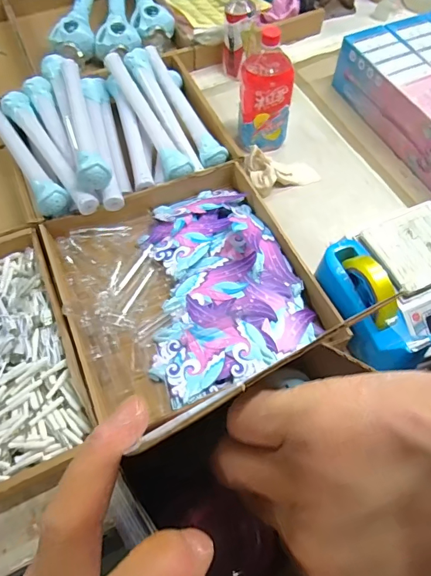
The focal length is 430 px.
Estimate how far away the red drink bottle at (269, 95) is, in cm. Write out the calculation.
Edges: (269, 25), (264, 150)
Actual size ≈ 23.1 cm
Size in the image = √((269 - 264)² + (150 - 25)²) = 125 px
Depth = focal length · actual size / size in the image = 430 · 23.1 / 125 = 79.5 cm
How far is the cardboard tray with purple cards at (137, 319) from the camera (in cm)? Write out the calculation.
Edges: (96, 419), (318, 283)
Actual size ≈ 41.6 cm
Size in the image = √((318 - 96)² + (419 - 283)²) = 260 px
Depth = focal length · actual size / size in the image = 430 · 41.6 / 260 = 68.8 cm
